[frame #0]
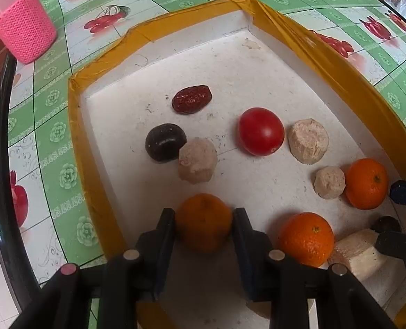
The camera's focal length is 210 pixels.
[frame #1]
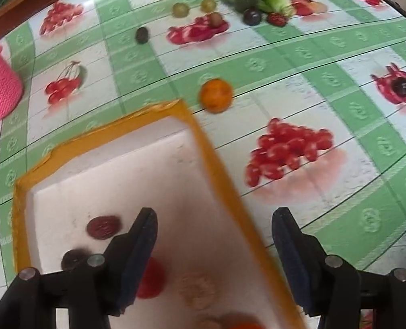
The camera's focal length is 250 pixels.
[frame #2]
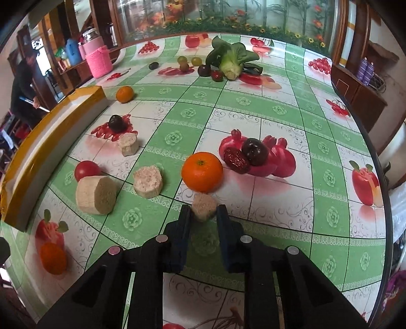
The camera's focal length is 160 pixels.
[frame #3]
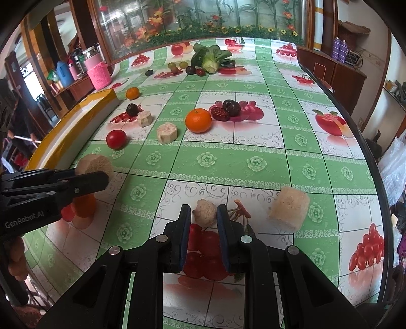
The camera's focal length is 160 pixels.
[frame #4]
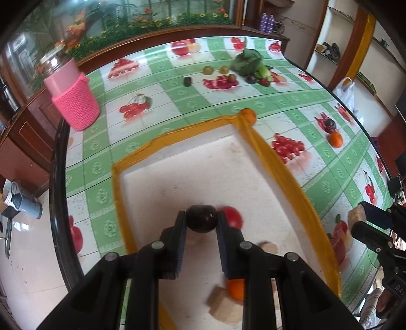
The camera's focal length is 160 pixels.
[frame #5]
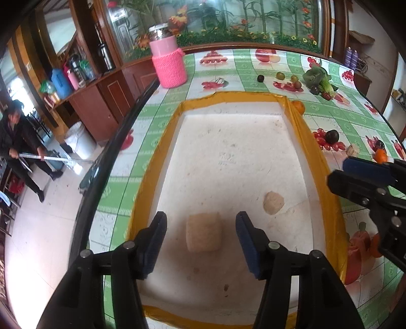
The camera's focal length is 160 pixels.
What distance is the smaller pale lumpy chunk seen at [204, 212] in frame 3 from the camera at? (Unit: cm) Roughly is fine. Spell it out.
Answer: thirteen centimetres
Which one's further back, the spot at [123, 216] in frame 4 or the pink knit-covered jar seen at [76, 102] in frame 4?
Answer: the pink knit-covered jar seen at [76, 102] in frame 4
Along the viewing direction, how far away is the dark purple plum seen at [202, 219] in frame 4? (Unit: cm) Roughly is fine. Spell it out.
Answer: eleven centimetres
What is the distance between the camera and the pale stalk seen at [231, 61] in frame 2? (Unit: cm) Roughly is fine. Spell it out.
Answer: twenty-four centimetres
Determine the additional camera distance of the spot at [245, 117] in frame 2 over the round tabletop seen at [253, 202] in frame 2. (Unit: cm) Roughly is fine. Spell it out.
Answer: seven centimetres
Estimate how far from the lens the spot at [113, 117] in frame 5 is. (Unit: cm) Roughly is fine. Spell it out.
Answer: one hundred twenty-two centimetres
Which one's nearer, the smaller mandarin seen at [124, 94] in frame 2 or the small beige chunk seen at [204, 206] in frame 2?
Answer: the small beige chunk
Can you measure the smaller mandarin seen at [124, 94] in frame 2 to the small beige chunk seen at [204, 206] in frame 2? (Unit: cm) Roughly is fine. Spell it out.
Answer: twenty-three centimetres
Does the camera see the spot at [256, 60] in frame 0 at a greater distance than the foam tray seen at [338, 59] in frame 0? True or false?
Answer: true
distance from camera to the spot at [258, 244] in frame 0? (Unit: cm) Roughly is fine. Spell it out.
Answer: nine centimetres
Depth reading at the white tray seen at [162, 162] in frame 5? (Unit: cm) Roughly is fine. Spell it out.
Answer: nineteen centimetres
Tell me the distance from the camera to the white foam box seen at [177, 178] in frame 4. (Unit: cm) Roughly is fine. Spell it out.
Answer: twenty centimetres
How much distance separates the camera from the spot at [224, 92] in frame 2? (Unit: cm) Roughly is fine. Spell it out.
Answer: twenty-three centimetres
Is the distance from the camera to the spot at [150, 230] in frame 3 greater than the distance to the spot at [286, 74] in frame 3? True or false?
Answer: false
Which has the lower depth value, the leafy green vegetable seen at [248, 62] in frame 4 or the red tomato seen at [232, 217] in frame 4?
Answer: the red tomato
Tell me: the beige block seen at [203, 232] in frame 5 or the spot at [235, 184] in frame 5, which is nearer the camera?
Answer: the beige block seen at [203, 232] in frame 5
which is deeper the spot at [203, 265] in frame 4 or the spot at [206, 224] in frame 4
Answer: the spot at [203, 265] in frame 4
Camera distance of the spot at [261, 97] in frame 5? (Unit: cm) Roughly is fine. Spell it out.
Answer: twenty-two centimetres
